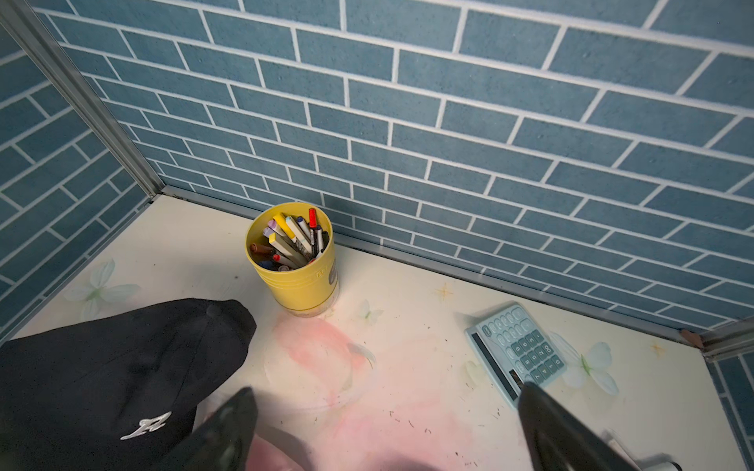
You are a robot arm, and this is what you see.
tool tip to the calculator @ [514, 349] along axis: 26 centimeters
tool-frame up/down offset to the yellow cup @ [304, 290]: down by 14 centimeters
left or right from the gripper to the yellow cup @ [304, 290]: left
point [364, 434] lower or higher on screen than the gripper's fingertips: lower
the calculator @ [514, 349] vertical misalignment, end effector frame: down by 25 centimeters
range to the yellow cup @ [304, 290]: 38 centimeters
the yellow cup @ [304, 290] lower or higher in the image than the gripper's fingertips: higher
